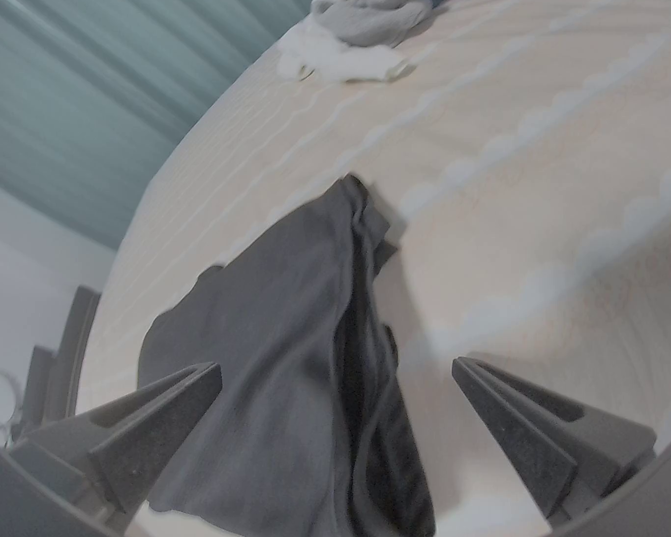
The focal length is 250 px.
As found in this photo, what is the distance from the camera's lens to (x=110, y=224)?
1764mm

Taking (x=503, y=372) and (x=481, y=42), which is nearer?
(x=503, y=372)

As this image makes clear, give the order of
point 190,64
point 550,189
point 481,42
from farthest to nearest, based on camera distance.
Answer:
point 190,64
point 481,42
point 550,189

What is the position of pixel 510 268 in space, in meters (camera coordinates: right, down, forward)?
(0.078, 0.001, 0.101)

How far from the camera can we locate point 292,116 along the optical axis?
0.300 meters

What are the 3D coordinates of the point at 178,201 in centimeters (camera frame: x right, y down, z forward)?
(-36.1, -14.7, 51.2)

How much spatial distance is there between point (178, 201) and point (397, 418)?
1.973ft

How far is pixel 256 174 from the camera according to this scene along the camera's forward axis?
29.2 centimetres

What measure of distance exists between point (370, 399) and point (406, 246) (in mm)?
80

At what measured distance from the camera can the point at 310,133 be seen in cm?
25.0

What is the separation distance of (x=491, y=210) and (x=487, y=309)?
0.162 ft

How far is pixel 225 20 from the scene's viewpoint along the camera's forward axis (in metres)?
0.871

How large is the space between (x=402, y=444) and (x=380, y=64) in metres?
0.280

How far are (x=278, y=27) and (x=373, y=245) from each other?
5.001 feet

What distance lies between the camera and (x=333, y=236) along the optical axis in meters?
0.147

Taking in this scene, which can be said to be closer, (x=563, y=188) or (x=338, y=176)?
(x=563, y=188)

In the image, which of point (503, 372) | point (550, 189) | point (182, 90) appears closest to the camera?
point (503, 372)

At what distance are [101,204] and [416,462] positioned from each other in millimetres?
2504

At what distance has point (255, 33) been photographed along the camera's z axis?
3.177ft

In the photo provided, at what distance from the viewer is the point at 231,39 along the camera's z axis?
96.2cm

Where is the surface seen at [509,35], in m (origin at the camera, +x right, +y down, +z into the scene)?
(0.149, -0.188, 0.133)

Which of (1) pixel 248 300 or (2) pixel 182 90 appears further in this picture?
(2) pixel 182 90

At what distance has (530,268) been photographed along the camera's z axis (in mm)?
95
